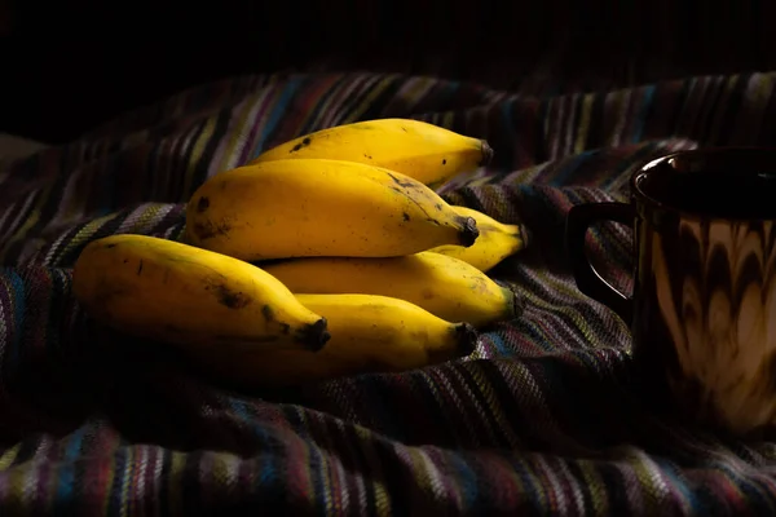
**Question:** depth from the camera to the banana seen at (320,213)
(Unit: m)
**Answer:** 0.566 m

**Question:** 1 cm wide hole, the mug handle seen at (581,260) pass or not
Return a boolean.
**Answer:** false

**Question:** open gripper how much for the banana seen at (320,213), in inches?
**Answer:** 1.4 in

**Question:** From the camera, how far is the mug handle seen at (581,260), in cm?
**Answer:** 59.3 cm

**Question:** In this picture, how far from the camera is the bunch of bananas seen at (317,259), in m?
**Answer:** 0.589 m

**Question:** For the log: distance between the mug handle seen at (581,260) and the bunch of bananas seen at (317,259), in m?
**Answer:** 0.103 m

